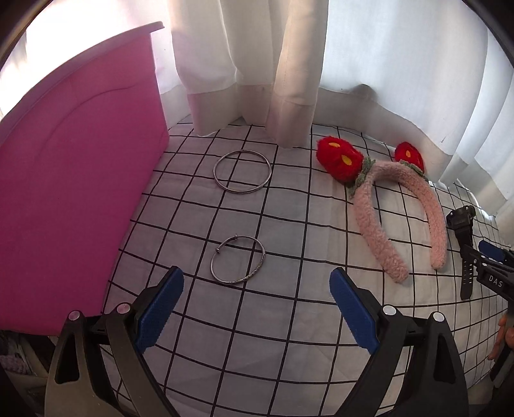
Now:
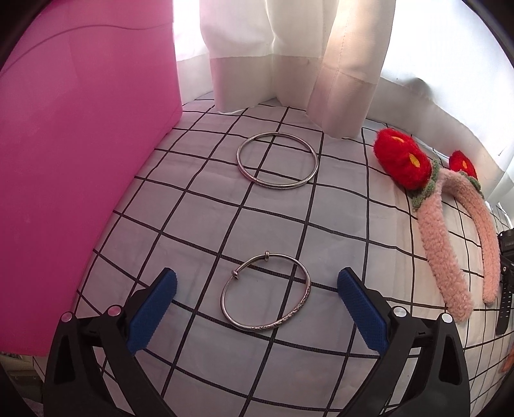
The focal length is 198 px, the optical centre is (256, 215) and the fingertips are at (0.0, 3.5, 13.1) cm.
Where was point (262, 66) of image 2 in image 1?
[228, 95]
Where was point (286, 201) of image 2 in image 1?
[248, 201]
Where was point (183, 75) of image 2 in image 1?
[167, 105]
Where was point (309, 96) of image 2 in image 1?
[266, 116]
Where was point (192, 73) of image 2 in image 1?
[173, 101]
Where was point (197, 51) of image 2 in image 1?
[175, 82]
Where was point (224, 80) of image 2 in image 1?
[199, 111]
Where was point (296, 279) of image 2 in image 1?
[256, 250]
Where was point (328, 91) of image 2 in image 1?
[278, 114]
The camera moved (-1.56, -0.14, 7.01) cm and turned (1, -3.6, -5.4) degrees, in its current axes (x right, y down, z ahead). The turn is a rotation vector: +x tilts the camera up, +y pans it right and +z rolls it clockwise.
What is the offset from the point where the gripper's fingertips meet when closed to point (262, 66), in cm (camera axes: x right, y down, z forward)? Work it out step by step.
In image 1: (228, 95)
Lens distortion: too large to triangulate
Depth by eye: about 17.2 cm
Right of the camera: about 0.6 cm
Down from the camera: about -16.5 cm
From the fingertips = (right, down, depth) - fingertips = (0.6, -16.5, 17.2) - (0.0, 3.5, 13.1) = (0.6, -20.0, 4.1) cm
Between the fingers? no
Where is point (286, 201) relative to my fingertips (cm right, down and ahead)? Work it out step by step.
In image 1: (248, 201)
Lens distortion: small
Without the rotation = (248, 201) rotated by (-1, 3.6, 5.4) degrees = (262, 204)
Shift in x = 262 - 286 = -24 px
Pixels from centre = 262 - 256 = 6 px
Depth = (focal length * move right - pixels from centre * move ahead) / shift = (198 * (-1.56) - 6 * 7.01) / (-24) = (-308.88 - 42.06) / (-24) = -350.94 / (-24) = 14.6 cm
Right of the camera = (x - centre x) * depth / focal length = (286 - 256) * 14.6 / 198 = 2.2 cm
Down from the camera = (y - centre y) * depth / focal length = (201 - 215) * 14.6 / 198 = -1.0 cm
From the fingertips = (right, down, depth) - fingertips = (2.2, -1.0, 14.6) - (0.0, 3.5, 13.1) = (2.2, -4.5, 1.5) cm
Between the fingers? no
